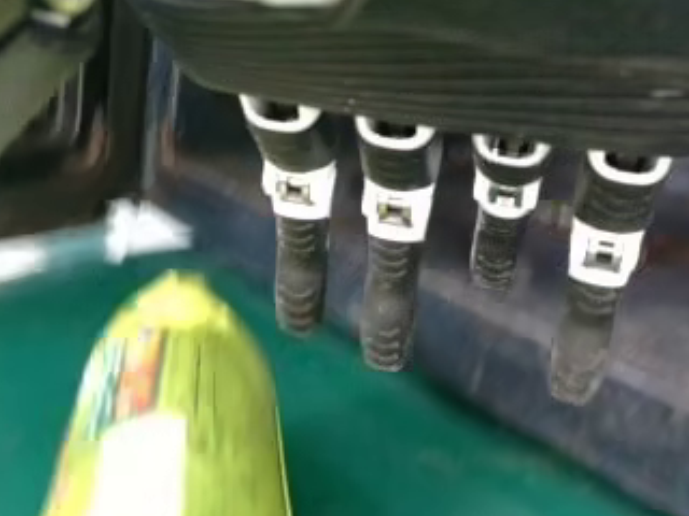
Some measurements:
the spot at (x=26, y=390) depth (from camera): 26.3 cm
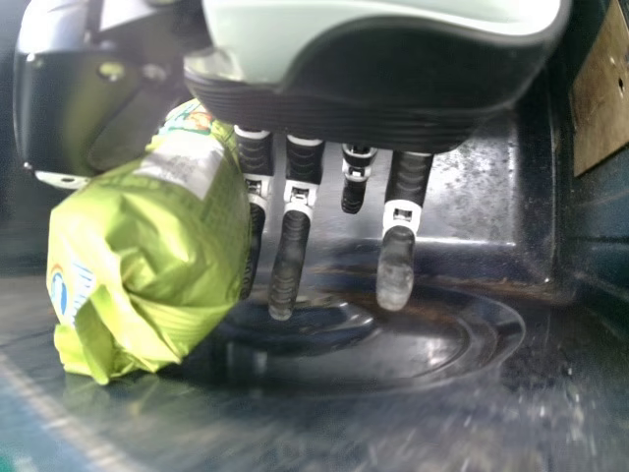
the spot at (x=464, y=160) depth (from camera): 29.1 cm
